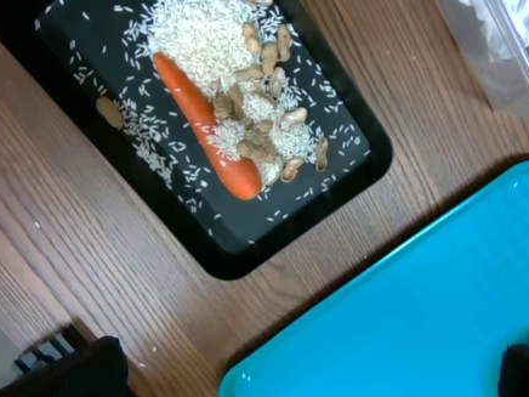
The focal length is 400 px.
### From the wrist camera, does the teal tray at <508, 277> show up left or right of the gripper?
I'm going with right.

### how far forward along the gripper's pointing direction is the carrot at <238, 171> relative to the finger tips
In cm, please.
About 23.6 cm, forward only.

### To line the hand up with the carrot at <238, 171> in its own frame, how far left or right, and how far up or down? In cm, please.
Go 6.2 cm left and 3.5 cm down.

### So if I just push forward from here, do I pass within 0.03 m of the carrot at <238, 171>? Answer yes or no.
no

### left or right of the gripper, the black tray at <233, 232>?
Left, judging by the image.

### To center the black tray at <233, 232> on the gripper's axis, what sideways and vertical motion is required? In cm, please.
You'd move 7.4 cm left and 9.8 cm down.

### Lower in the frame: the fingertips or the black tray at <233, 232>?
The fingertips are lower in the frame.

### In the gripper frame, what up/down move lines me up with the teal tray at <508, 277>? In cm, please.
Shift 15.6 cm down.

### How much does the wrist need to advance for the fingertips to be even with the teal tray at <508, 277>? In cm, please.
Approx. 26.3 cm.

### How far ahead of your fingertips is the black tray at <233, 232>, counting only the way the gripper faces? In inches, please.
9.8 in forward.

